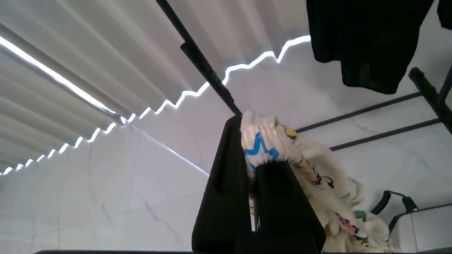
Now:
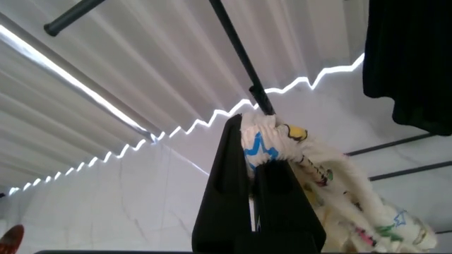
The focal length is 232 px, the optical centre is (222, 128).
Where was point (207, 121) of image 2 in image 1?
[174, 102]
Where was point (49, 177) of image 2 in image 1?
[20, 165]
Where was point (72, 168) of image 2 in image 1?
[43, 156]
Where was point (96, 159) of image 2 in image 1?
[67, 145]
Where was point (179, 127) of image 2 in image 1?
[149, 108]
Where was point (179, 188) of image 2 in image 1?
[147, 169]
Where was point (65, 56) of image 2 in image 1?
[11, 30]
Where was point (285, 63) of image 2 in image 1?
[248, 38]
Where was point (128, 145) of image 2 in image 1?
[98, 129]
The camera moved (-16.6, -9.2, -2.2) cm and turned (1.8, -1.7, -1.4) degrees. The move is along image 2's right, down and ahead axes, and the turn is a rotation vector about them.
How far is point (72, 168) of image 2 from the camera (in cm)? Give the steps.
Match in image 1: (43, 156)
Lens distortion: small
Without the rotation = (43, 156) rotated by (-1.8, 1.7, 1.4) degrees = (52, 158)
Disparity in x = 52 - 72 = -20 px
Pixels from centre = 52 - 222 = -170 px
Depth = (focal length · move right - pixels from centre · move ahead) / disparity = (232 · (-16.6) - (-170) · (-2.2)) / (-20) = (-3851.2 - 374) / (-20) = -4225.2 / (-20) = 211.3 cm
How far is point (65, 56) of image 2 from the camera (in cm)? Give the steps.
Match in image 1: (11, 30)
Lens distortion: small
Without the rotation = (11, 30) rotated by (-1.8, 1.7, 1.4) degrees = (28, 36)
Disparity in x = 28 - 65 = -37 px
Pixels from centre = 28 - 222 = -194 px
Depth = (focal length · move right - pixels from centre · move ahead) / disparity = (232 · (-16.6) - (-194) · (-2.2)) / (-37) = (-3851.2 - 426.8) / (-37) = -4278 / (-37) = 115.6 cm
